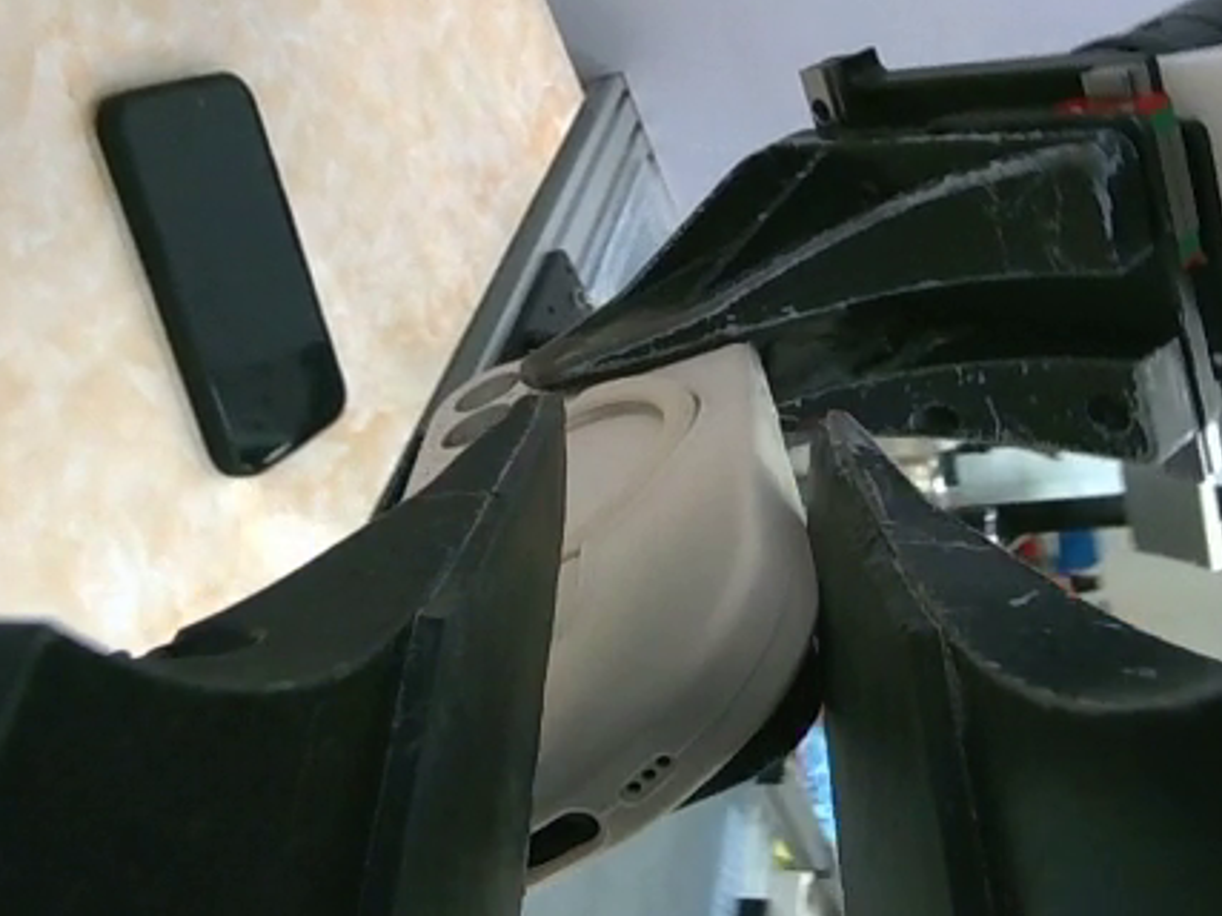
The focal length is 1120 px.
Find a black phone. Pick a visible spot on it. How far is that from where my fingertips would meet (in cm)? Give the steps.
Where the fingertips would meet: pixel (679, 438), depth: about 14.9 cm
Black phone: pixel (190, 161), depth: about 41.8 cm
Forward = object depth - fingertip depth = 41.8 - 14.9 = 26.9 cm
Right of the fingertips: about -18.2 cm
Down from the fingertips: about -6.9 cm
Total distance = sqrt(forward^2 + right^2 + down^2) = sqrt(26.9^2 + (-18.2)^2 + (-6.9)^2) = 33.2 cm
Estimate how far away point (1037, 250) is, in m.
0.189
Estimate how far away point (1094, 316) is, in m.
0.201
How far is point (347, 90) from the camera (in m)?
0.539
